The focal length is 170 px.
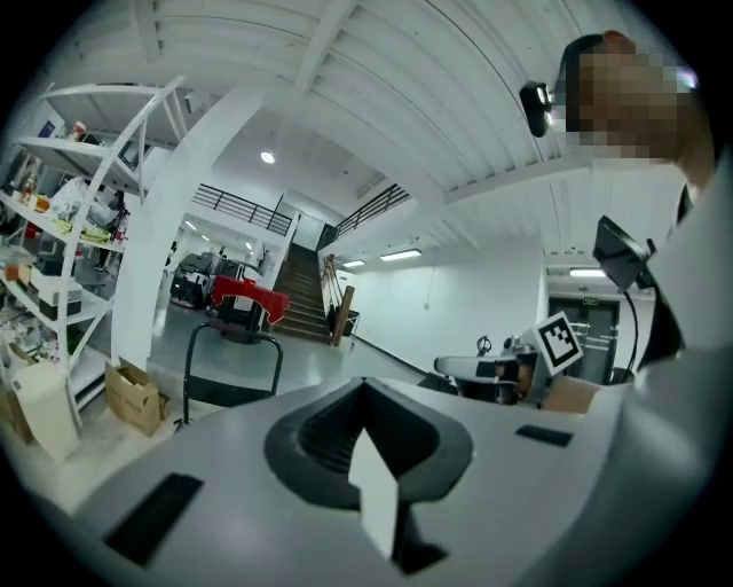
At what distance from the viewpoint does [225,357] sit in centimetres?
139.4

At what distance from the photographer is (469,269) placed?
105.92 inches

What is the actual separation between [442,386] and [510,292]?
1.70 metres

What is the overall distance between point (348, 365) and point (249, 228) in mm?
5894

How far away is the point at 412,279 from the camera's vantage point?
147.16 inches

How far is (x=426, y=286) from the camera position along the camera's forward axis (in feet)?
11.09

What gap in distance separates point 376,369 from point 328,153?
20.475 feet

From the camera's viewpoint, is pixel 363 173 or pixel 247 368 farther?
pixel 363 173

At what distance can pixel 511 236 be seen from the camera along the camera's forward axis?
2156 mm

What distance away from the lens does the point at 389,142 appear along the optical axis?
1.44m

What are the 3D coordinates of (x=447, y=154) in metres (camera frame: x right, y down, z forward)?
(0.832, -1.413, 1.387)

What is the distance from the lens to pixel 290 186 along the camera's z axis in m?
5.67

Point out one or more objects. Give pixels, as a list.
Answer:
- cart handle [277,350]

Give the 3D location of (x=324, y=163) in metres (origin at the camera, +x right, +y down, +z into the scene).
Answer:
(-1.410, -4.507, 5.117)

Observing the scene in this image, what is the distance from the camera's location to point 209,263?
2.46m

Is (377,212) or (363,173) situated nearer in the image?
(377,212)

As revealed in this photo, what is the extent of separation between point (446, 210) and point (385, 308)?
268.8cm

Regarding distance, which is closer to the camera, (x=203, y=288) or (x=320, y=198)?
(x=203, y=288)
